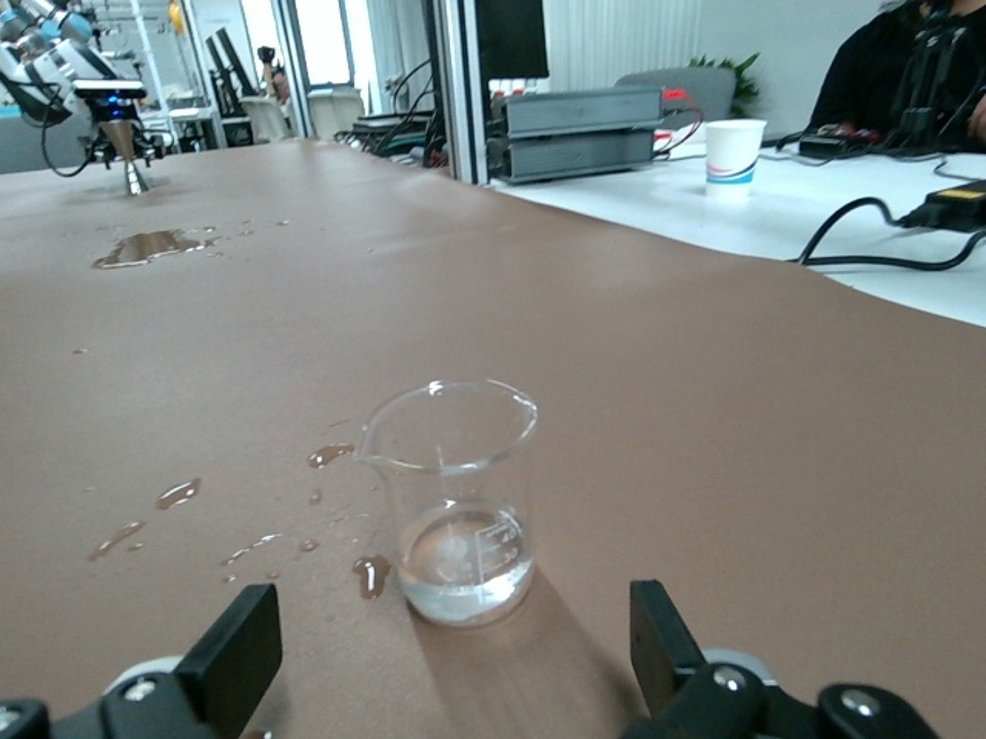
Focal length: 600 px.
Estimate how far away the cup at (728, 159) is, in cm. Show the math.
Physical size ≈ 5.8 cm
Edge pixels: (706, 159), (757, 159)
Size in the image = 757 − 706 = 51 px
Depth = focal length × physical size ÷ size in the image = 600 × 5.8 ÷ 51 = 68.2 cm
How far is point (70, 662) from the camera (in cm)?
18.0
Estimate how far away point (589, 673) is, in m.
0.165
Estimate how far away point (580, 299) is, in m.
0.423
